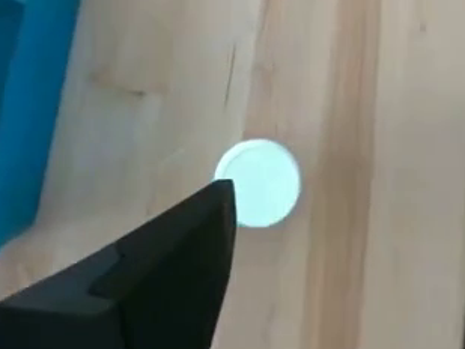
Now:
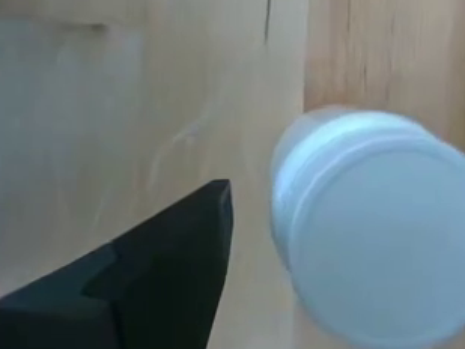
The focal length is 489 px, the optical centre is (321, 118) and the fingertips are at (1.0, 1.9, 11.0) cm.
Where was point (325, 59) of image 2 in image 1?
[255, 117]
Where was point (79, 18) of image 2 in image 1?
[132, 87]
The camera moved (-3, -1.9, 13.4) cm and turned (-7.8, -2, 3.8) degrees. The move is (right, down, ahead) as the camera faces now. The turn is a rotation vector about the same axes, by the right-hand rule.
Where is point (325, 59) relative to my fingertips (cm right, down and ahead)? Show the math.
In image 1: (255, 117)
Lens distortion: small
Without the rotation = (255, 117) rotated by (7.8, 2, -3.8) degrees = (270, 54)
Shift in x = 270 - 325 = -55 px
Pixels from centre = 270 - 321 = -51 px
Depth = (focal length · move right - pixels from centre · move ahead) / shift = (489 · (-3) - (-51) · 13.4) / (-55) = (-1467 - (-683.4)) / (-55) = -783.6 / (-55) = 14.2 cm
Right of the camera = (x - centre x) · depth / focal length = (325 - 321) · 14.2 / 489 = 0.1 cm
Down from the camera = (y - centre y) · depth / focal length = (59 - 118) · 14.2 / 489 = -1.7 cm
Offset = (right, down, depth) - fingertips = (0.1, -1.7, 14.2) - (1.0, 1.9, 11.0) = (-0.9, -3.6, 3.2) cm
Would closing now pinch that exact spot? no
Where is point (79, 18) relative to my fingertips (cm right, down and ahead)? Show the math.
In image 1: (132, 87)
Lens distortion: small
Without the rotation = (132, 87) rotated by (7.8, 2, -3.8) degrees = (145, 32)
Shift in x = 145 - 79 = 66 px
Pixels from centre = 145 - 321 = -176 px
Depth = (focal length · move right - pixels from centre · move ahead) / shift = (489 · (-3) - (-176) · 13.4) / 66 = (-1467 - (-2358.4)) / 66 = 891.4 / 66 = 13.5 cm
Right of the camera = (x - centre x) · depth / focal length = (79 - 321) · 13.5 / 489 = -6.7 cm
Down from the camera = (y - centre y) · depth / focal length = (18 - 118) · 13.5 / 489 = -2.8 cm
Offset = (right, down, depth) - fingertips = (-6.7, -2.8, 13.5) - (1.0, 1.9, 11.0) = (-7.7, -4.7, 2.5) cm
Would closing now pinch that exact spot? no
